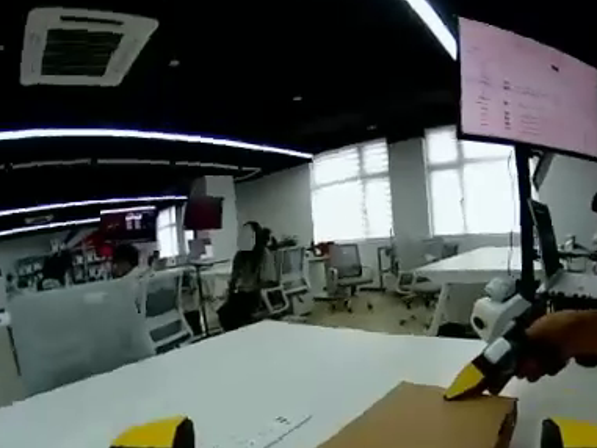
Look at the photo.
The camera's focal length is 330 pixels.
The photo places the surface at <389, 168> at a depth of 5.6 m.
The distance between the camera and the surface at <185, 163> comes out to 5.6 m.
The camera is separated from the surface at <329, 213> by 6.2 m.
